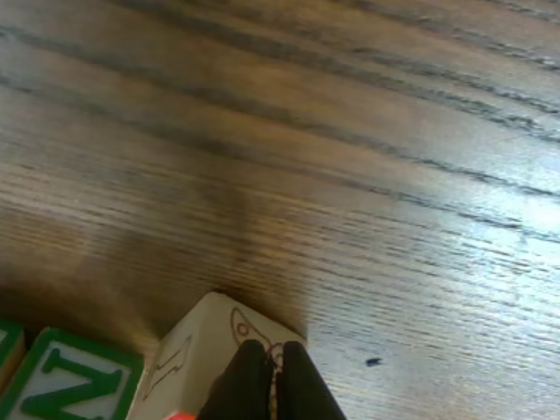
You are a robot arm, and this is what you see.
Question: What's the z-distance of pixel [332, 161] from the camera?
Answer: 3.5 in.

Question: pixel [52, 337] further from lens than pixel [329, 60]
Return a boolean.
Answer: True

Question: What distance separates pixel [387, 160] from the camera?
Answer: 3.5 in.

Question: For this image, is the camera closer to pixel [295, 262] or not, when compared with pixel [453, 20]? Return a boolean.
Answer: False

